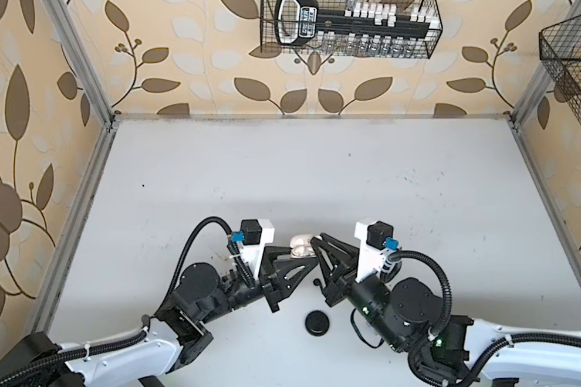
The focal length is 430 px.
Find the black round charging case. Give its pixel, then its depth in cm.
(317, 323), 84.8 cm
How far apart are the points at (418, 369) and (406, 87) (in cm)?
79.6
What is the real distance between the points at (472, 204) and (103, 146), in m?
1.00
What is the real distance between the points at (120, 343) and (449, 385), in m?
0.43
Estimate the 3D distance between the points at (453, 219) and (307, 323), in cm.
45.0
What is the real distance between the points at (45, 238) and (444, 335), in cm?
86.9
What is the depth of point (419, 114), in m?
1.25
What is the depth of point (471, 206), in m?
1.04
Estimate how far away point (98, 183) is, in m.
1.10
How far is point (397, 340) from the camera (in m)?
0.60
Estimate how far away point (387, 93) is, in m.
1.20
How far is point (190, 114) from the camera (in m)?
1.26
